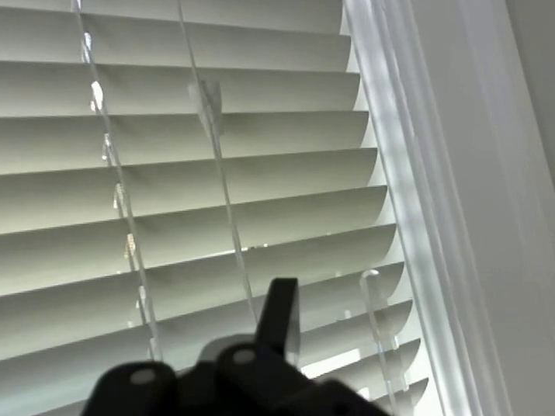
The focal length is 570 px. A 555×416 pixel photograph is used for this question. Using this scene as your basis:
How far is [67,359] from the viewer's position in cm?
22.6

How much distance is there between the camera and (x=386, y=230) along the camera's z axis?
29.5 cm

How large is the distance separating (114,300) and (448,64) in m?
0.205

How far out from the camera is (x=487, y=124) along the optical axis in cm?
30.7

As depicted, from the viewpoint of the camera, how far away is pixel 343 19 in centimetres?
31.5

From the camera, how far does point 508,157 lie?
0.310 m

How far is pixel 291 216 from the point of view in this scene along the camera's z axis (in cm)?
29.1

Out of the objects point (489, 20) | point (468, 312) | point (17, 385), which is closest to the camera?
point (17, 385)

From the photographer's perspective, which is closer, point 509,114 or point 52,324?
point 52,324

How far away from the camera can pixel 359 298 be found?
0.971ft

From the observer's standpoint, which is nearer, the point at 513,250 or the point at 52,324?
the point at 52,324

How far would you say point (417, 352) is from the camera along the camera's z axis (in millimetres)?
285

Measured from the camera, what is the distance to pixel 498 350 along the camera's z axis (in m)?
0.275

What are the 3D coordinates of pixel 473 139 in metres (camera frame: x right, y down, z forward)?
(0.106, -0.037, 0.298)

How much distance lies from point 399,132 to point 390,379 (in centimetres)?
12.9

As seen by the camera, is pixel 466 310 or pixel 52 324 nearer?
pixel 52 324

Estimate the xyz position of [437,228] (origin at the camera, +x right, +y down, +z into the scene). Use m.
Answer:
(0.081, 0.010, 0.281)

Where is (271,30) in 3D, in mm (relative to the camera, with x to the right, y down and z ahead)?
(-2, -94, 305)

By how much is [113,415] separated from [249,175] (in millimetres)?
192

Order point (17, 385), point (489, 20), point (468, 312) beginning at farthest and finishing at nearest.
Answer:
point (489, 20) > point (468, 312) > point (17, 385)

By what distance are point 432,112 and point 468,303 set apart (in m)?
0.100

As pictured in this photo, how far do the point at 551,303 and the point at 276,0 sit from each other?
224mm

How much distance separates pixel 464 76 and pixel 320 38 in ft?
0.270
